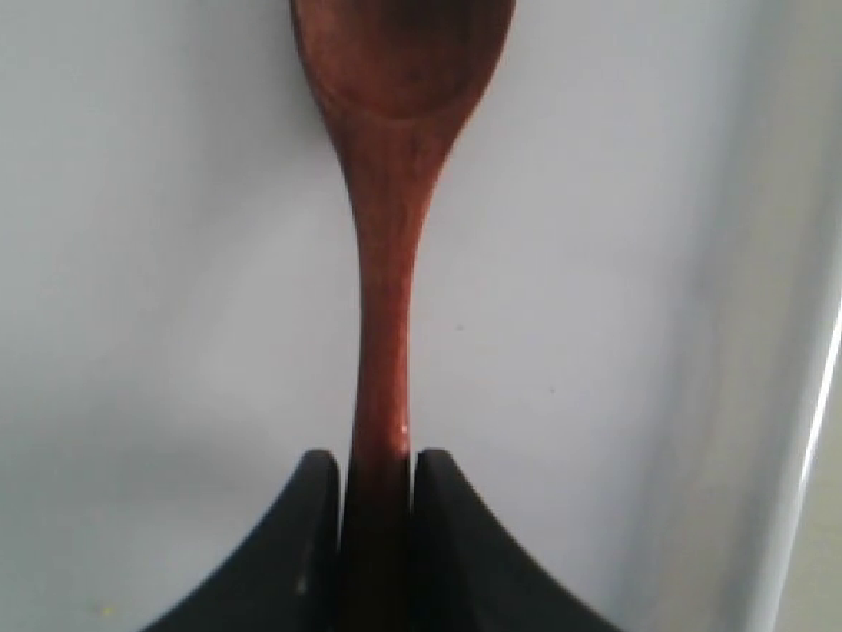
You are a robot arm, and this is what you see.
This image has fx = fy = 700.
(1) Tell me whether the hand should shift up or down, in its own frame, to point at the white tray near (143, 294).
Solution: Up.
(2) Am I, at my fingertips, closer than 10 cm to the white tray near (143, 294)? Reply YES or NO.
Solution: YES.
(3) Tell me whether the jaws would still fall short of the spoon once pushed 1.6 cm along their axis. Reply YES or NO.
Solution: YES.
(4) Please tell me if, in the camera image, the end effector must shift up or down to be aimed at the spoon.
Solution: Up.
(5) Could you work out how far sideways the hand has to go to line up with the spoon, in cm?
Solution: Right: 0.4 cm.
